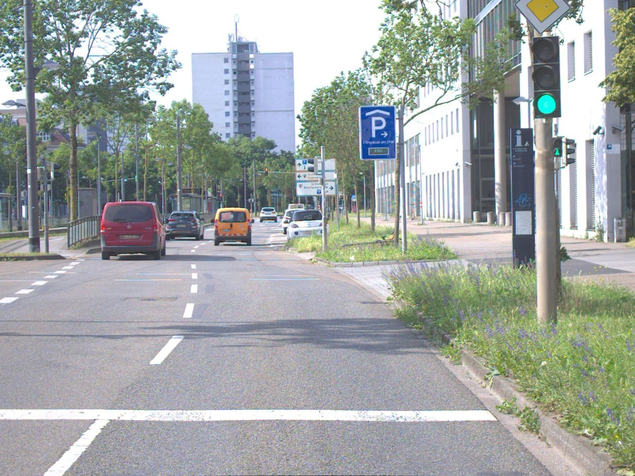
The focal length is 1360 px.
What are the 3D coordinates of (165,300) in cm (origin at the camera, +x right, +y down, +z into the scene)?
(-257, 106, 2293)

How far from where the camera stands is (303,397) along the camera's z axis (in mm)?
11111

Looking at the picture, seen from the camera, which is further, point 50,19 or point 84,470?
point 50,19

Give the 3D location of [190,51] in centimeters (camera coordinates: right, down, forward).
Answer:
(-496, -723, 5314)

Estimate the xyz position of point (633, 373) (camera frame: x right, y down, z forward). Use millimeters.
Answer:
(2219, 946, 9558)

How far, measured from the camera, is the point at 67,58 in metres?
50.7

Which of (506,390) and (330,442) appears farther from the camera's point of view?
(506,390)

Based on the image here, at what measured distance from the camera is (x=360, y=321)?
18770 mm

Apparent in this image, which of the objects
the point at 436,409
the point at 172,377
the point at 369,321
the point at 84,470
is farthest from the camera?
the point at 369,321

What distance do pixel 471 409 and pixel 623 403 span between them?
216cm

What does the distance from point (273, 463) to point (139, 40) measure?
4914 cm

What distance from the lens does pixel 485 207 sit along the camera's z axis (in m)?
78.1

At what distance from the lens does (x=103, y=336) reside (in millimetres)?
16641

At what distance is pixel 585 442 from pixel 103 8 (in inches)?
1988

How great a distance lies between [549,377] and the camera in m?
10.3

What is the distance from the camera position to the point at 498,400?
1106 centimetres

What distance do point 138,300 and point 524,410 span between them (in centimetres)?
1400

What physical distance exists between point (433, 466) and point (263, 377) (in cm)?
430

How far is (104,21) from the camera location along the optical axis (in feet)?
176

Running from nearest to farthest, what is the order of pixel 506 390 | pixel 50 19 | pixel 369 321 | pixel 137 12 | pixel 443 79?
pixel 506 390 → pixel 369 321 → pixel 443 79 → pixel 50 19 → pixel 137 12

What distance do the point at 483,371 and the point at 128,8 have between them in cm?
4247

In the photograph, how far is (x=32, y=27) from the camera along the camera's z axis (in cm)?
5291

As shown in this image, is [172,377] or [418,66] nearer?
[172,377]
